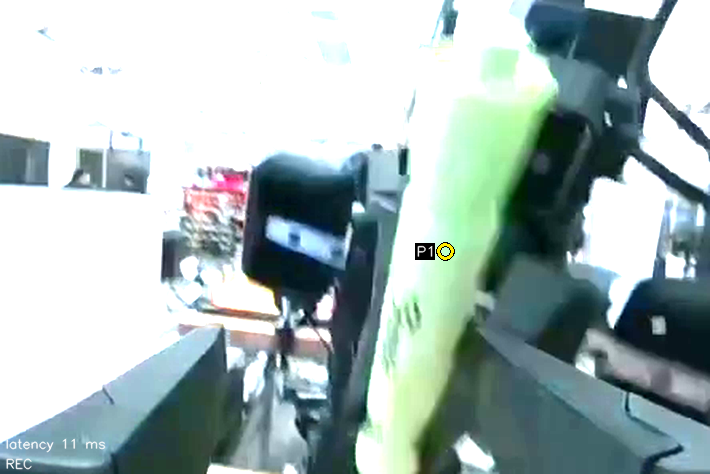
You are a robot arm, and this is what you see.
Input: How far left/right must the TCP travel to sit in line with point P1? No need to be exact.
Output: It comes to 14 millimeters to the right.
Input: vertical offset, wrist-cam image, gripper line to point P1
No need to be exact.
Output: It's 25 millimeters up.
